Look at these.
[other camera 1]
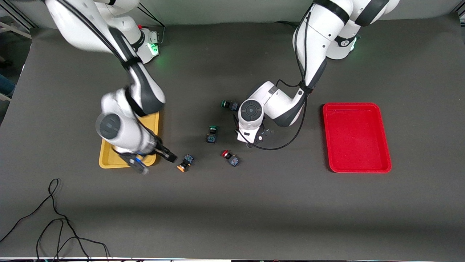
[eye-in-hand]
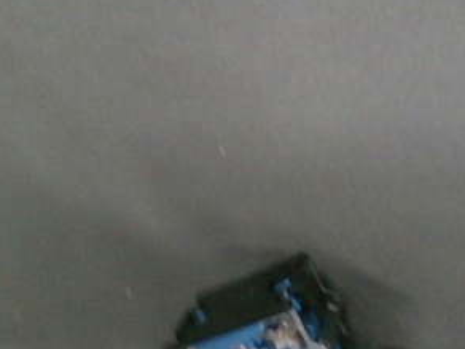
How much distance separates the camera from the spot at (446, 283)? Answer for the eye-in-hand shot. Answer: 5.7 inches
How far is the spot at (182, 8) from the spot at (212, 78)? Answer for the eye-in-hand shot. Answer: 0.7 inches
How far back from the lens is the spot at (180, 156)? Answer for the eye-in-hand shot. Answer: 5.8 inches
